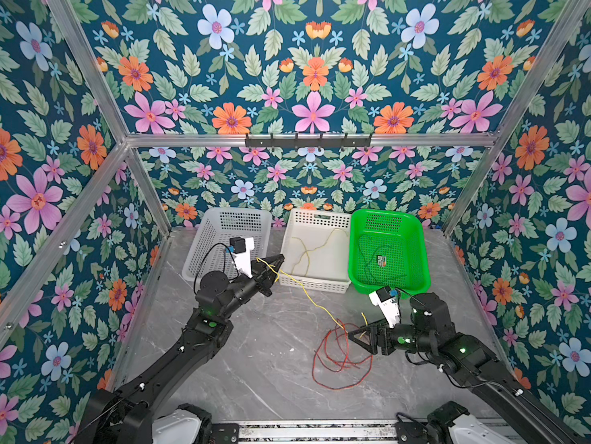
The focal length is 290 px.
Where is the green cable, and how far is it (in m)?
(366, 265), 1.094 m
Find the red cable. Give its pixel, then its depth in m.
(322, 343), 0.914 m
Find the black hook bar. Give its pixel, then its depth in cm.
(271, 142), 93.1 cm
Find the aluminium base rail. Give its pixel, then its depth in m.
(304, 440), 0.760 m
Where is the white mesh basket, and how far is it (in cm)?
(211, 240), 114.8 cm
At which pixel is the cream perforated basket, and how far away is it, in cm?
(316, 248), 115.3 cm
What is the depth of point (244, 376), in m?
0.861
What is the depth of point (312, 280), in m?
0.974
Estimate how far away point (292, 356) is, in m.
0.890
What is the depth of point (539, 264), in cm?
82.1
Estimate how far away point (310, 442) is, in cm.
75.2
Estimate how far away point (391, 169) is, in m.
1.054
